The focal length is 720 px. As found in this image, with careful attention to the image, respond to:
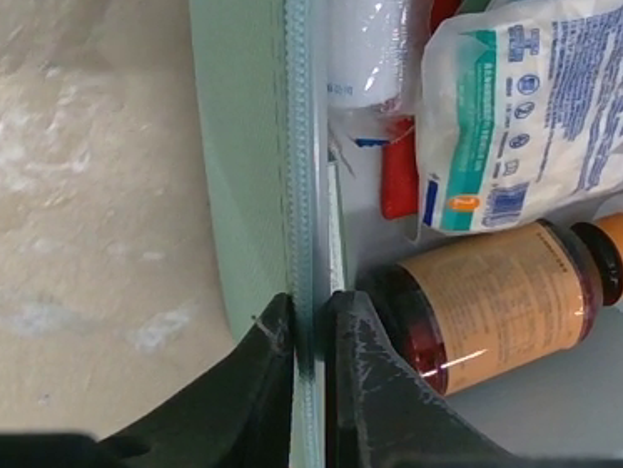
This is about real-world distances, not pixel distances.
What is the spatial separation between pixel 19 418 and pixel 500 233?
0.16 metres

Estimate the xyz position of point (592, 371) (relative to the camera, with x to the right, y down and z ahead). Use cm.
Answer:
(9.0, 4.4, 22.7)

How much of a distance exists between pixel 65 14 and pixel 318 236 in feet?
0.31

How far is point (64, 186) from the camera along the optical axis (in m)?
0.20

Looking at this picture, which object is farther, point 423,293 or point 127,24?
point 423,293

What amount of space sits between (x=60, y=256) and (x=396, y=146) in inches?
3.93

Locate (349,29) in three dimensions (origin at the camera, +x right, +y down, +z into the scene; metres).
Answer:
(0.009, -0.046, 0.157)

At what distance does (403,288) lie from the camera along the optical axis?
0.692 ft

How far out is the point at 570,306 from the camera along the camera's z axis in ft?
0.70

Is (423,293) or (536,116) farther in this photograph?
(423,293)

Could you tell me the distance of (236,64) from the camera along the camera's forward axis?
146mm

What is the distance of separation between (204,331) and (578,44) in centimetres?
14.6

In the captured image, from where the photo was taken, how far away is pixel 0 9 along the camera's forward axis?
0.17 m

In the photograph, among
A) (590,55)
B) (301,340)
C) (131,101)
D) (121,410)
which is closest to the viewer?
(301,340)

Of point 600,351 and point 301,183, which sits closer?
point 301,183

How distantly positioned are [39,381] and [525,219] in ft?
0.52

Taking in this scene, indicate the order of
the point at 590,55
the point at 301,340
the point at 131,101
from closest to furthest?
the point at 301,340
the point at 590,55
the point at 131,101

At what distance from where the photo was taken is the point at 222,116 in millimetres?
171

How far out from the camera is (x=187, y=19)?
0.610 ft

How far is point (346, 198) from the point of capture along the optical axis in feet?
0.67

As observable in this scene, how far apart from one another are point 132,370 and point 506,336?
4.69 inches

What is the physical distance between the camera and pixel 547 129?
0.18 metres

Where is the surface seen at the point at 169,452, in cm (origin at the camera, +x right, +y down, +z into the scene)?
(-1.4, 2.2, 7.4)
